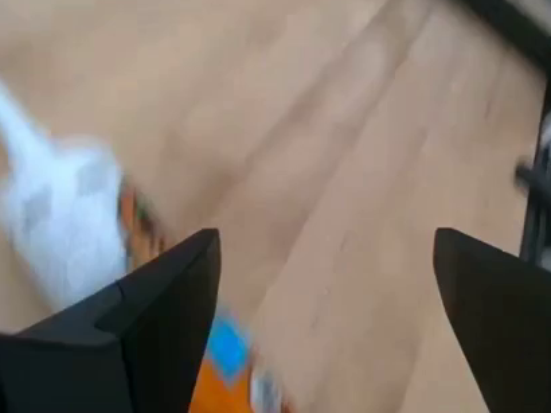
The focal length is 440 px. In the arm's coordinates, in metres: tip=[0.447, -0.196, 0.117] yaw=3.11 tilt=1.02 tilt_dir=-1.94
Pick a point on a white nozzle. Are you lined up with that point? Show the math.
White nozzle: pixel (46, 203)
Where the gripper would land if lowered straight down: (221, 323)
Offset right in the image ~ -0.070 m
Offset up in the image ~ 0.033 m
Image right, in the arm's axes = (cos(yaw), sin(yaw)) = (cos(3.11), sin(3.11)) = (-1.000, 0.032)
Image up, in the arm's axes = (-sin(yaw), cos(yaw)) = (-0.032, -1.000)
Move = offset right * image right + offset up * image up = -0.070 * (-1.000, 0.032) + 0.033 * (-0.032, -1.000) = (0.069, -0.035) m
New position = tip + move = (0.447, -0.196) + (0.069, -0.035) = (0.516, -0.231) m
Length of the move = sqrt(0.069**2 + (-0.035)**2) = 0.077 m
Lined up (within 0.02 m)? 0.077 >= 0.02, so no
